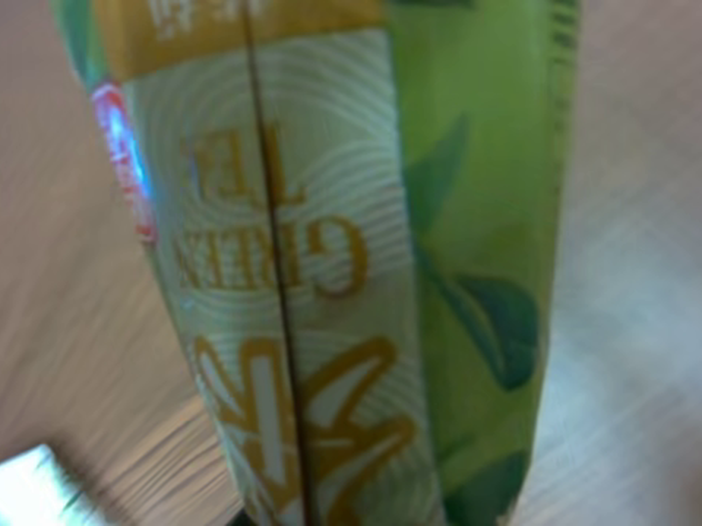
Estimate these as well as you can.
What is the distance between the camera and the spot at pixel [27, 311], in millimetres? approx. 299 millimetres
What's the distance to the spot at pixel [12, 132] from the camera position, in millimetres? approx. 262 millimetres
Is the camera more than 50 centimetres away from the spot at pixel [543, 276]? no
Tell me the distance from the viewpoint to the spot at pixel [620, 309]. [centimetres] approx. 24.3 centimetres
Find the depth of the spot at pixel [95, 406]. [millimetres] approx. 316 millimetres
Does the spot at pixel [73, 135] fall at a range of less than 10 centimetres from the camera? no
